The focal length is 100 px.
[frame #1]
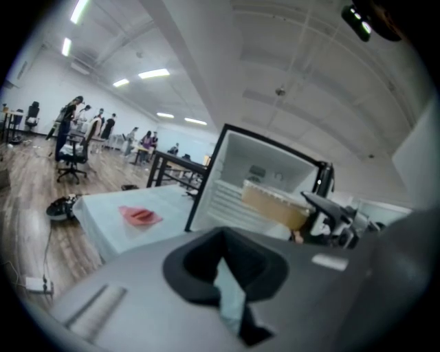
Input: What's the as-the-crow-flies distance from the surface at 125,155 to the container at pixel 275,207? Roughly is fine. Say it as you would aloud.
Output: Five hundred twenty-two centimetres
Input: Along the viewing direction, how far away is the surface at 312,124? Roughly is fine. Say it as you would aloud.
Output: Two hundred twenty centimetres
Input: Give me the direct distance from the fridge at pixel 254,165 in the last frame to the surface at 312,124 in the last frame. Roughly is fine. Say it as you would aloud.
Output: Three hundred twenty-six centimetres
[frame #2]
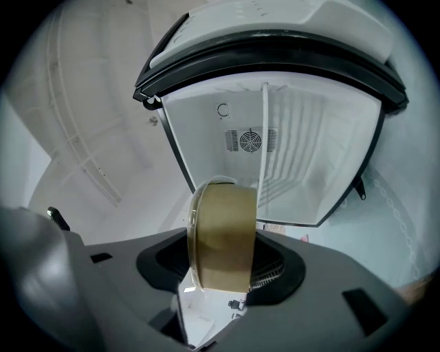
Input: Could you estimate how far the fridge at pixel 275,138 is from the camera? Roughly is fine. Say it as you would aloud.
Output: Thirty-three centimetres
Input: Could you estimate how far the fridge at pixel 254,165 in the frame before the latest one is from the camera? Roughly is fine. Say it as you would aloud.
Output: Fifty-three centimetres
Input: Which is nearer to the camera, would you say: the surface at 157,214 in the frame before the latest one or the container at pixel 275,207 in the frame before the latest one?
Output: The container at pixel 275,207 in the frame before the latest one
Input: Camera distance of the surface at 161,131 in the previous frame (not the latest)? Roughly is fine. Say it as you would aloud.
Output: Four hundred fifty-nine centimetres
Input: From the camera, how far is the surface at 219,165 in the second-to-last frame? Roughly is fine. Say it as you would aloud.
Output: Forty-two centimetres
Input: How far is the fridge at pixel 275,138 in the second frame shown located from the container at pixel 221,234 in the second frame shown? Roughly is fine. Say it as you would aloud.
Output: Thirty-seven centimetres
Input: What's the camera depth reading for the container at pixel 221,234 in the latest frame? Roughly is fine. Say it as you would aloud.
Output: Eight centimetres
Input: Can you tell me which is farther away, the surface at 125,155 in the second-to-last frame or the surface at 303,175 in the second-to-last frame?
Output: The surface at 125,155 in the second-to-last frame
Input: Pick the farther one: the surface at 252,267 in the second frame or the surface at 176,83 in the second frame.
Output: The surface at 176,83 in the second frame
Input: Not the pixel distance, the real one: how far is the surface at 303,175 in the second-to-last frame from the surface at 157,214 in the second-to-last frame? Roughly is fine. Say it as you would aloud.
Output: Sixty-eight centimetres
